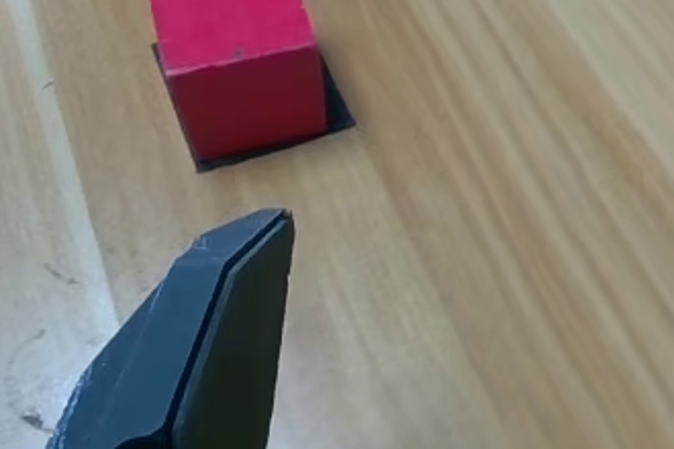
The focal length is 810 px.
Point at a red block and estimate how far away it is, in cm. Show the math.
Position in the image: (235, 47)
Endpoints: (164, 76), (312, 29)
Span in pixels = √((312 - 164)² + (76 - 29)²) = 155 px
Actual span ≈ 4.0 cm
Depth = focal length × actual span / span in pixels = 810 × 4.0 / 155 = 20.9 cm
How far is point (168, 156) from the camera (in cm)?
23.6
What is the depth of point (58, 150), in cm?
23.3
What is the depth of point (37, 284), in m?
0.211
